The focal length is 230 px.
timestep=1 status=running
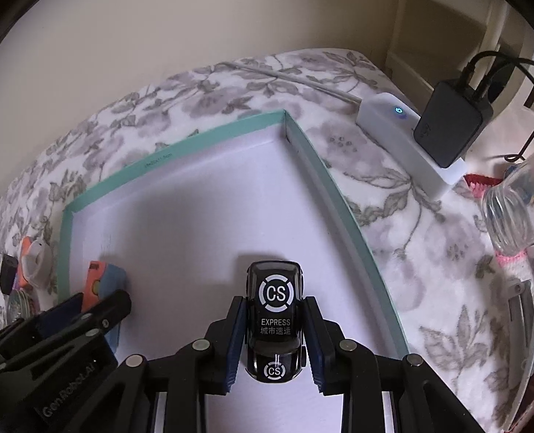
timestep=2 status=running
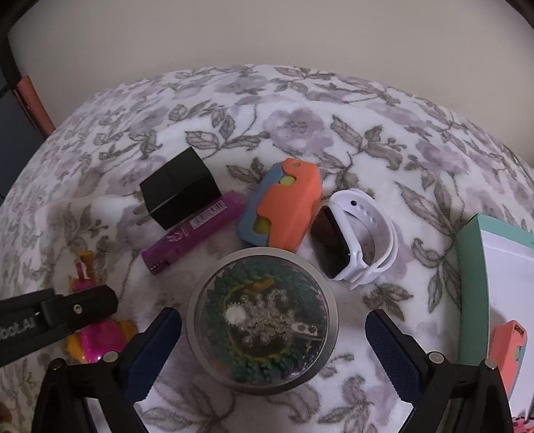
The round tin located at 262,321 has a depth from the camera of 9.3 centimetres.
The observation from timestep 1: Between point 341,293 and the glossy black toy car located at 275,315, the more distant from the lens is point 341,293.
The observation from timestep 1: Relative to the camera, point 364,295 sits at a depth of 12.7 centimetres.
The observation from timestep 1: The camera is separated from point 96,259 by 16.0 centimetres.
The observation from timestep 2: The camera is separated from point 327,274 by 12.8 centimetres.
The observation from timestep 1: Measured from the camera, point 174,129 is 22.4 centimetres away.
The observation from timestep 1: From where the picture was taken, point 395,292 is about 12.9 centimetres away.
